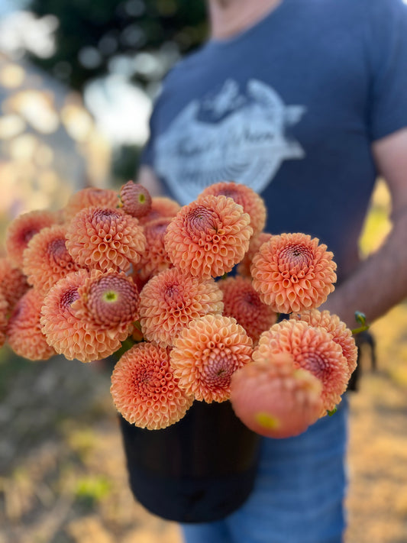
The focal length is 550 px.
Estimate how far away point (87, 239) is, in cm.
55.3
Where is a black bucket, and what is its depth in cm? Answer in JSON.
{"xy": [192, 463], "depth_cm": 70.9}
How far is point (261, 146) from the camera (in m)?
1.054
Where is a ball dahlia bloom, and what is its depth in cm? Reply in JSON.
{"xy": [308, 356], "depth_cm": 50.0}
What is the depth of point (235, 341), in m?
0.528
